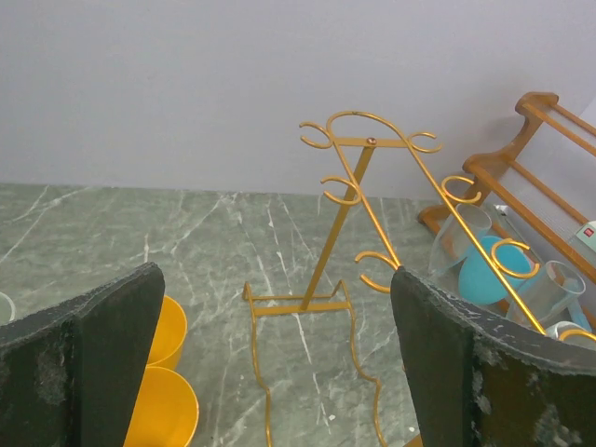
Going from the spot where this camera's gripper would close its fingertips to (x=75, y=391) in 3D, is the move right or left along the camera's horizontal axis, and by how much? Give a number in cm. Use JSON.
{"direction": "left", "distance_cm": 4.2}

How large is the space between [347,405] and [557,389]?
0.531 m

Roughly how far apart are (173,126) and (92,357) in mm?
633

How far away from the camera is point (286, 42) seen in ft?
2.045

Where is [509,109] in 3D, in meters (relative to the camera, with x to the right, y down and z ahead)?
(0.429, -0.231, 0.817)

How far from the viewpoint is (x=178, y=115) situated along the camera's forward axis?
666mm

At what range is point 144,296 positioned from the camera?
131 millimetres

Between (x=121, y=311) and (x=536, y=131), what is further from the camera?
(x=536, y=131)

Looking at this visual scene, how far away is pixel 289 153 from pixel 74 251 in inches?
15.96

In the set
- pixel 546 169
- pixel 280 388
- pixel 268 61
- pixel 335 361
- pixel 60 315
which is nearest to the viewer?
pixel 60 315

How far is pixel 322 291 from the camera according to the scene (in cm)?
66.9

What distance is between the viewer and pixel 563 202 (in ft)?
2.547

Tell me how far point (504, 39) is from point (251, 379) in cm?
69.7

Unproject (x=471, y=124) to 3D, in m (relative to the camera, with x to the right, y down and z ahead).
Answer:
(0.354, -0.202, 0.823)

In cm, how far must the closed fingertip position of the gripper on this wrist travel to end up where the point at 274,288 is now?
50.9

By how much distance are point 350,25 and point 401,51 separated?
4.22 inches

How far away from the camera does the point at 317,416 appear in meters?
0.517

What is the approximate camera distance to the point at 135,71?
602mm

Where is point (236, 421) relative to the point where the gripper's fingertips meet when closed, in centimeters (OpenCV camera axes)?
(-6.7, 22.4, 33.8)

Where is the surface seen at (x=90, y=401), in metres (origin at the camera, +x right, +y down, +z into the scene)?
(-0.051, 0.043, 0.096)

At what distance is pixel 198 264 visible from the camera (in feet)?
2.117

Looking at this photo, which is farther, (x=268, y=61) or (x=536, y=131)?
(x=536, y=131)

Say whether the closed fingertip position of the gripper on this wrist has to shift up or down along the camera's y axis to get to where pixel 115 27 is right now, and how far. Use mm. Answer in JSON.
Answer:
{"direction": "up", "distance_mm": 293}

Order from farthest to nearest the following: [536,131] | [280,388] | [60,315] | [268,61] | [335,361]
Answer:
[536,131]
[268,61]
[335,361]
[280,388]
[60,315]

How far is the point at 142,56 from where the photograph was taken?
0.590 meters

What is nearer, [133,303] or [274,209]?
[133,303]

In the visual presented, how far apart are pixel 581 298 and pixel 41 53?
101.4cm
